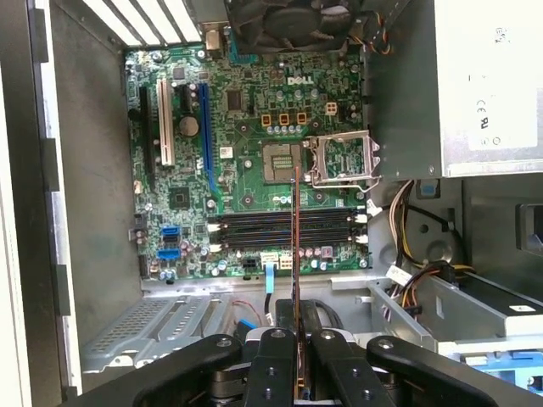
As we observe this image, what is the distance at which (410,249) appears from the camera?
0.365 metres

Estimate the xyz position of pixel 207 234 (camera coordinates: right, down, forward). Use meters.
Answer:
(-0.068, 0.029, 0.355)

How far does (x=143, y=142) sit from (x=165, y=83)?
0.064 meters

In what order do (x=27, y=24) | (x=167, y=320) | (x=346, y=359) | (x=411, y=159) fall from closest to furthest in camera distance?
(x=346, y=359), (x=27, y=24), (x=411, y=159), (x=167, y=320)

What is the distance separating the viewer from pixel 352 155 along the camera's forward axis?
35.0 centimetres

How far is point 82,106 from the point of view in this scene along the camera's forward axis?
10.74 inches

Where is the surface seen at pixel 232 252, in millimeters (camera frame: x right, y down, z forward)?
(-41, 48, 356)

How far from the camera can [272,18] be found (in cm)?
24.0

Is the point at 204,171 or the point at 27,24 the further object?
the point at 204,171

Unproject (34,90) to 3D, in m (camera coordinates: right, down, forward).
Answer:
(-0.140, -0.069, 0.195)

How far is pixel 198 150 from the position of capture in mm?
351

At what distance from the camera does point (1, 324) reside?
0.366 meters

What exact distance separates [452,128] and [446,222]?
0.183m

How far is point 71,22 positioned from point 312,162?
241 mm

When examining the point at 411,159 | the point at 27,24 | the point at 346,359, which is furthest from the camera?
the point at 411,159

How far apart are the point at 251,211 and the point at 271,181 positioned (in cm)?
3.8

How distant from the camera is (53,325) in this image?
204mm

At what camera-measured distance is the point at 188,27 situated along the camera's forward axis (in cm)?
31.2

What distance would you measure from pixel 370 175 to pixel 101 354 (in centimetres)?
27.1

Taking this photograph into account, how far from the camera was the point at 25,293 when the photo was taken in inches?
7.83

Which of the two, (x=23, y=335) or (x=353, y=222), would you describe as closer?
(x=23, y=335)

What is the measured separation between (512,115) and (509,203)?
0.112 metres

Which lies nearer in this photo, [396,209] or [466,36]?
[466,36]
